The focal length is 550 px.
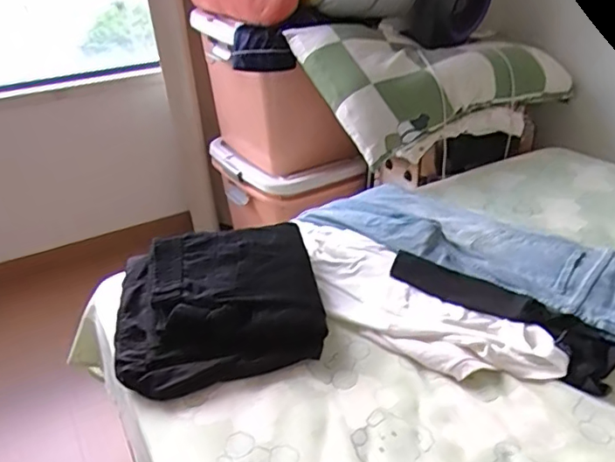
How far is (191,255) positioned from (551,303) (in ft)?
1.828

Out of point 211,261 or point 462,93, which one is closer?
point 211,261

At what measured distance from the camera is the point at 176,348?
2.422 ft

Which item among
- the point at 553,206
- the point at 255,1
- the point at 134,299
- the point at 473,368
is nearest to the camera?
the point at 473,368

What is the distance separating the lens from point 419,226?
0.968 meters

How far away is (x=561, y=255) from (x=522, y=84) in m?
0.674

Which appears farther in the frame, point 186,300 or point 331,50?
point 331,50

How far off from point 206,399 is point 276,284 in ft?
0.625

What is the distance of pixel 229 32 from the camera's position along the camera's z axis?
1.760 meters

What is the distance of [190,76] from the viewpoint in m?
2.358

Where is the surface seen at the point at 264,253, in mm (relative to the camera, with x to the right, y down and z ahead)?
(-69, 36, 873)

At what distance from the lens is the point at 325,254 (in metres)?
0.993

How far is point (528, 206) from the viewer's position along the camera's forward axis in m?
1.166

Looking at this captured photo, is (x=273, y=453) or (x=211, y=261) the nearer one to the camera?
(x=273, y=453)

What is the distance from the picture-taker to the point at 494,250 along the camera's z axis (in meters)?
0.969

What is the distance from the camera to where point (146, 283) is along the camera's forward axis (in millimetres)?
879

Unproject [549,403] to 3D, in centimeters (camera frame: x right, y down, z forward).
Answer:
(30.9, 22.0, 70.0)

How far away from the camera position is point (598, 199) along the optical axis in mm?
1166

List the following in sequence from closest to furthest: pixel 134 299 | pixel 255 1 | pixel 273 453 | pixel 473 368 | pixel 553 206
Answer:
pixel 273 453 → pixel 473 368 → pixel 134 299 → pixel 553 206 → pixel 255 1

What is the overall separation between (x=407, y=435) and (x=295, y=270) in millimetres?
288

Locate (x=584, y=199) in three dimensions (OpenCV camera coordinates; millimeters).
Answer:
(592, -68, 1168)

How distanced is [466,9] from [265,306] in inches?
44.89

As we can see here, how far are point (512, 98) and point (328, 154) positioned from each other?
1.744 ft
